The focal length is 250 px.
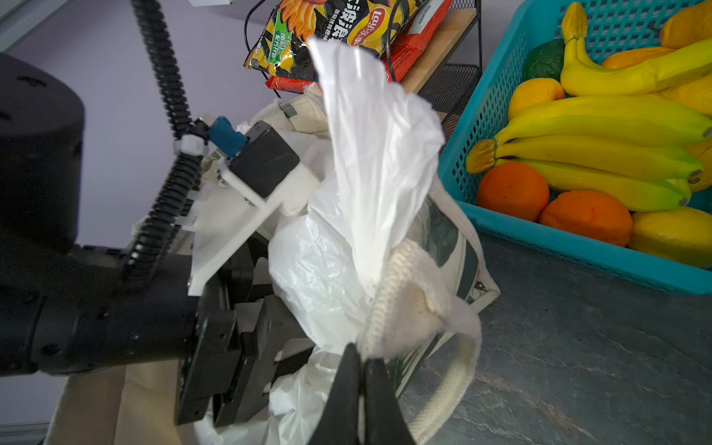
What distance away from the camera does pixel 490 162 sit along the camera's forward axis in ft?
1.002

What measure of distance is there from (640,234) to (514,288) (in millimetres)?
117

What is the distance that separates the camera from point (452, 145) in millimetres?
289

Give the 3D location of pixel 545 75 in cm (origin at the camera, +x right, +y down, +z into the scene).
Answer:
(25.8, -18.0, 34.7)

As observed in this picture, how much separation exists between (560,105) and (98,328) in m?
0.404

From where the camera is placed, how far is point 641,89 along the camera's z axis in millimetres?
263

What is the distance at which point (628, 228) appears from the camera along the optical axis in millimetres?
230

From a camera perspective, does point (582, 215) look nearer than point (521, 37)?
Yes

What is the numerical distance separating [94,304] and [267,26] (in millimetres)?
381

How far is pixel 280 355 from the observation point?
138 mm

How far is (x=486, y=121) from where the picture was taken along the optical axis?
0.324 metres

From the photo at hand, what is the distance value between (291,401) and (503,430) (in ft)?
0.741

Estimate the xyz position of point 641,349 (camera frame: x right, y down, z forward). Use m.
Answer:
(0.255, 0.116, 0.226)

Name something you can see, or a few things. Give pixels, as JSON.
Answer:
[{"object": "white plastic bag", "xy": [378, 154]}, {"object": "rope handle", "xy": [385, 285]}]

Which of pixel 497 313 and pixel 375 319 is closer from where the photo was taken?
pixel 375 319

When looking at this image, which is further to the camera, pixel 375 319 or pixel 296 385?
pixel 296 385

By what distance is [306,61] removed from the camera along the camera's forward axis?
12.82 inches

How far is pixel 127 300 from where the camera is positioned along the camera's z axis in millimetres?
120
